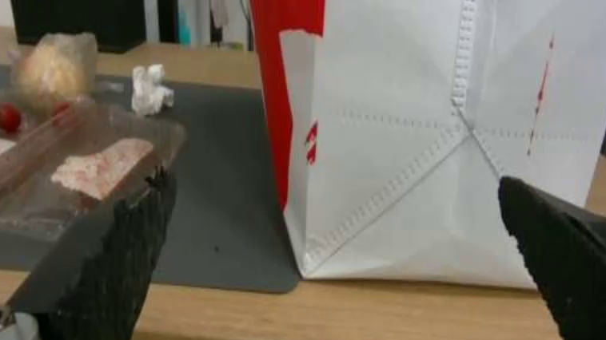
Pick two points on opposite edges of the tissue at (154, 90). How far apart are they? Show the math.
Actual span ≈ 5.3 cm
Edge pixels: (132, 90), (172, 90)
Span in pixels = 172 − 132 = 40 px
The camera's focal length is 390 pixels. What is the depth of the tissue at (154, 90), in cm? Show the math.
Distance from the camera = focal length × actual span / span in pixels = 390 × 5.3 / 40 = 51.7 cm
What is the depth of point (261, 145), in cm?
47.1
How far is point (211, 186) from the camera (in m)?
0.39
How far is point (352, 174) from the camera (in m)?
0.27
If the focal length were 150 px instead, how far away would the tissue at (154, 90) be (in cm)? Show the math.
Distance from the camera = focal length × actual span / span in pixels = 150 × 5.3 / 40 = 19.9 cm
